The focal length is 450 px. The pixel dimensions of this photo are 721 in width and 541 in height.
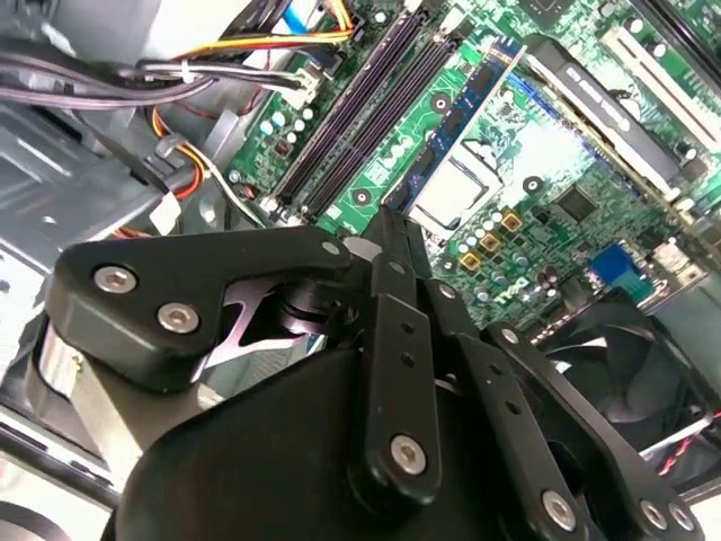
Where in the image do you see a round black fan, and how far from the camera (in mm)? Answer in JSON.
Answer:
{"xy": [614, 373], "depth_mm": 211}

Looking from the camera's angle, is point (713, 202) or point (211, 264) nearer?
point (211, 264)

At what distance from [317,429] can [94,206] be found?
18.6cm

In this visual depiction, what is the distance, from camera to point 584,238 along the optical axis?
283mm

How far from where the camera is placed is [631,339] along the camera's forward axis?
0.21m

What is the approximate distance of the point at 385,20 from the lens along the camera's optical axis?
236 mm

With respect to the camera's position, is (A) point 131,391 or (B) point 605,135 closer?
(A) point 131,391

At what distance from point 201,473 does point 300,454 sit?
0.01 meters

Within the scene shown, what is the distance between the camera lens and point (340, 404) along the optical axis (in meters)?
0.08

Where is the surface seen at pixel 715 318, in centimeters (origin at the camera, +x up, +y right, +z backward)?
(-2.5, 17.7, -21.8)

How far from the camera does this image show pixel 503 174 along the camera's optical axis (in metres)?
0.27

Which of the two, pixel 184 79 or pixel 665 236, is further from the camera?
pixel 665 236

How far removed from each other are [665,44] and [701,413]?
0.580 feet

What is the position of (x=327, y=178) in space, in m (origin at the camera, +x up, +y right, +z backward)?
(0.056, -0.020, -0.281)

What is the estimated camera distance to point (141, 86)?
0.704 feet

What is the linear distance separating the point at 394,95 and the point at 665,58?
13.8 cm

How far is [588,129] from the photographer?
0.19 metres

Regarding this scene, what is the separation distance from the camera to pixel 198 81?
0.722 feet
